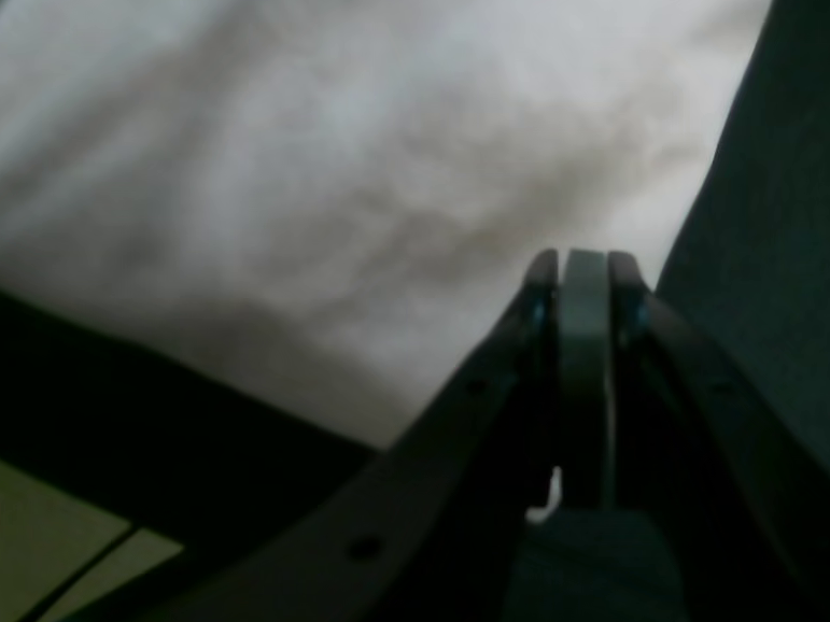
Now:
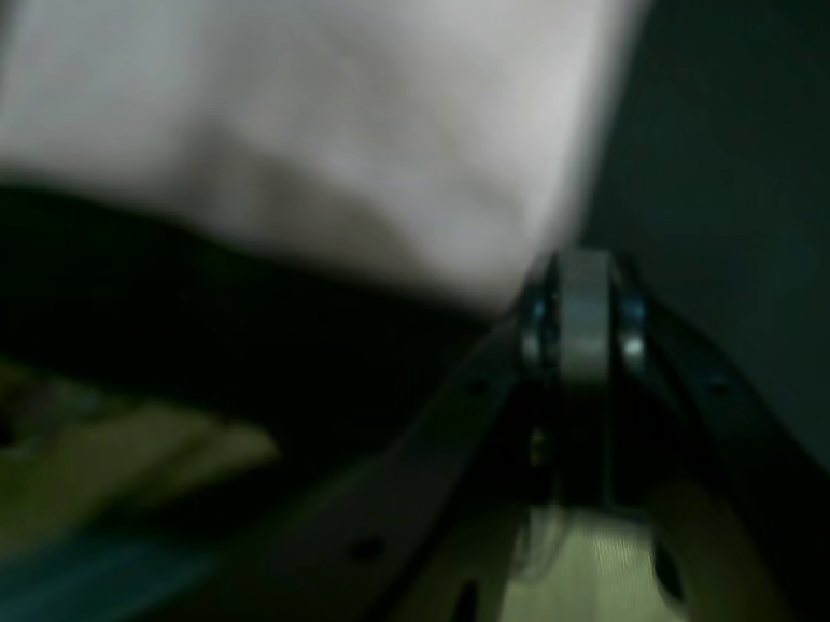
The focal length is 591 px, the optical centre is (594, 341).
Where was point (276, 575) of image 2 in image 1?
on the gripper
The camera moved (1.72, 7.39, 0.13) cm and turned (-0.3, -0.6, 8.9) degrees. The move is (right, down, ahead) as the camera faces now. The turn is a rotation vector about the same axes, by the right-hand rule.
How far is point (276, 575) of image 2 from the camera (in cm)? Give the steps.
Same point in image 1: it moves with the camera, so can't triangulate
Depth by eye ≈ 5.2 cm
